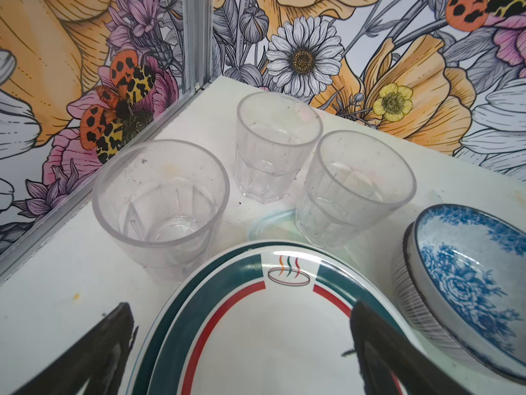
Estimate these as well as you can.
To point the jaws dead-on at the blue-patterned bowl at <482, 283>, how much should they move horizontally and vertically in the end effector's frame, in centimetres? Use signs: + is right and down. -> 21.2, 6.8
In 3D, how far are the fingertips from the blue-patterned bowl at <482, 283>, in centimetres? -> 23.5
